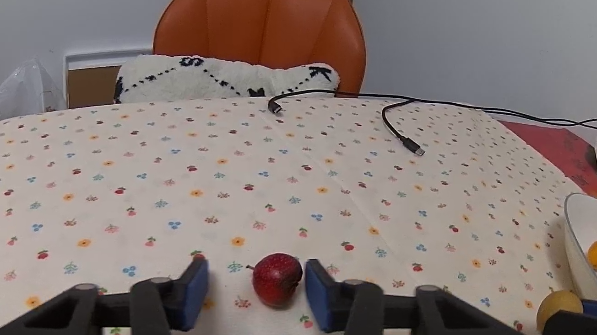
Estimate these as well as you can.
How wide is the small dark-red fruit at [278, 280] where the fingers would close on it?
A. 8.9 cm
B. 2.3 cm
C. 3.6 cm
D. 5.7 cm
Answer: B. 2.3 cm
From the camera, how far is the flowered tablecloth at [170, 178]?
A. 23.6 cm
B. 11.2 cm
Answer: A. 23.6 cm
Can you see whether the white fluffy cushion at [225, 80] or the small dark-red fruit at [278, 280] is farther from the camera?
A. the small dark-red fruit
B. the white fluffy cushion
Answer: B. the white fluffy cushion
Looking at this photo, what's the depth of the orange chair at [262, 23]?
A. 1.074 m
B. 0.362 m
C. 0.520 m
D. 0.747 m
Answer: D. 0.747 m
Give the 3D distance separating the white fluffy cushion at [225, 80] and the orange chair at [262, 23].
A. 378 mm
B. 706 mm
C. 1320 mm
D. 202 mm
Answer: D. 202 mm
